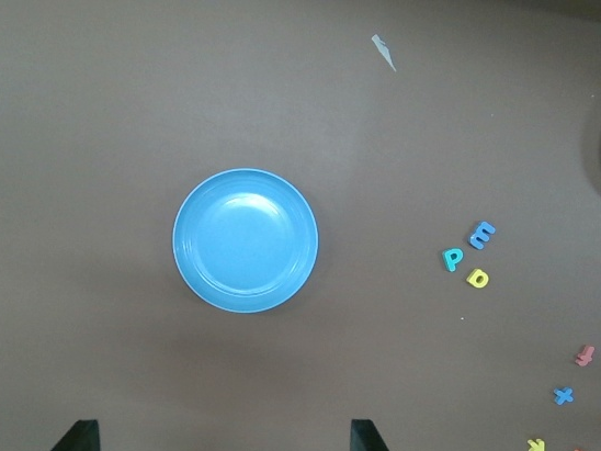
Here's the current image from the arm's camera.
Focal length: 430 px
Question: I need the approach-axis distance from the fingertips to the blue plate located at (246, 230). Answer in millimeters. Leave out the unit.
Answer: 438

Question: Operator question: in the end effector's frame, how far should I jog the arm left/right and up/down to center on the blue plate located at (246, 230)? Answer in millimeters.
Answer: left: 1 and up: 76

